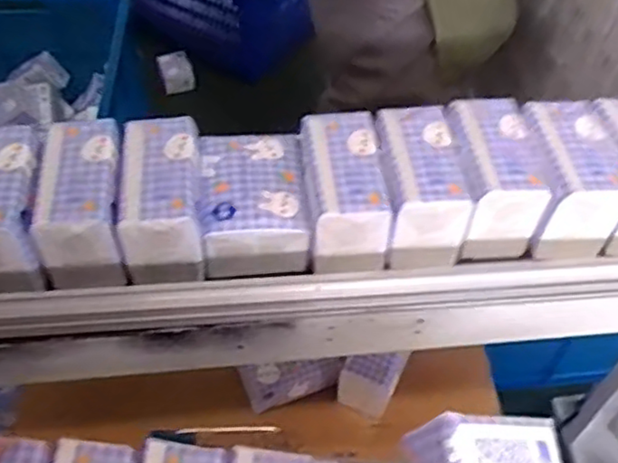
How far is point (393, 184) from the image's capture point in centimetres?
55.0

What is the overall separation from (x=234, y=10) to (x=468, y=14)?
1.220m

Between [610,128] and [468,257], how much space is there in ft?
0.567

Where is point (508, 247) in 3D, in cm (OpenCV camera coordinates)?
(18.0, 1.4, 60.1)

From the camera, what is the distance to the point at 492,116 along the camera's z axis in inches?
23.77

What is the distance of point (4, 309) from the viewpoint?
1.647ft

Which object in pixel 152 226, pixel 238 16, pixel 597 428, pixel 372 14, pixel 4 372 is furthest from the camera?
pixel 238 16

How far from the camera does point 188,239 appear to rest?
0.529 metres

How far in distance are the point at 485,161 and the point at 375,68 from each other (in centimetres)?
43.9

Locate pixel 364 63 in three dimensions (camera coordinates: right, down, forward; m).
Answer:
(0.081, -0.245, 0.969)

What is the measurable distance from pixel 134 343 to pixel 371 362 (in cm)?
36.2

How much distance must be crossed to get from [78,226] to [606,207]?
16.86 inches

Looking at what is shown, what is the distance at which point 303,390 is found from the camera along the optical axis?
866mm

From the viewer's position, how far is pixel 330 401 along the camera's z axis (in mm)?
911

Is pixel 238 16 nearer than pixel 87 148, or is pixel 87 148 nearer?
pixel 87 148

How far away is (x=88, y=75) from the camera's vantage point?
5.579 feet

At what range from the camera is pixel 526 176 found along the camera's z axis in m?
0.551

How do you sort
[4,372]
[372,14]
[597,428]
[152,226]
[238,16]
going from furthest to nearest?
[238,16] > [597,428] > [372,14] > [4,372] > [152,226]

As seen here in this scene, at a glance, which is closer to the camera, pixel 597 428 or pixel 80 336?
pixel 80 336

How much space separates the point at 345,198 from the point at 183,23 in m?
1.585

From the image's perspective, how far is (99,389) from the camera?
922 mm

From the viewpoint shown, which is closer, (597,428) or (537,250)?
(537,250)

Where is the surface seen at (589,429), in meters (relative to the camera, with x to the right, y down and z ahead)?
(0.540, 0.380, 1.278)
